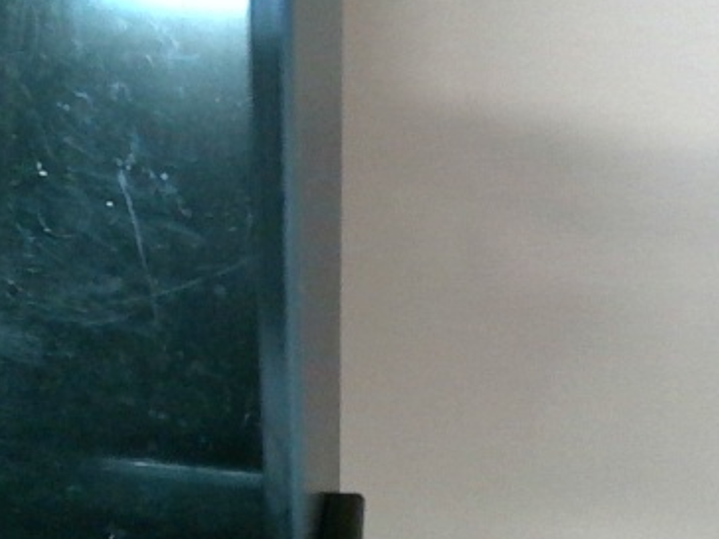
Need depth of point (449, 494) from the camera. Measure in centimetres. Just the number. 31.9
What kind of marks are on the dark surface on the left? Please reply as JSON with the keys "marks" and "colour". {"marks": "scratches, scuffs and small specks", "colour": "whitish"}
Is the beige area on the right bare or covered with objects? Almost entirely bare
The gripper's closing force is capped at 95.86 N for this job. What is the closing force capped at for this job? 95.86 N
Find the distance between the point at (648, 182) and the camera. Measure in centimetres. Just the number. 27.8
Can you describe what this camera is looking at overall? The left side shows a dark, teal-tinted surface with a raised straight edge and a bright glare at the top. The right side is a plain beige-grey surface with soft shadows. A small black object pokes in at the bottom, near where the two areas meet.
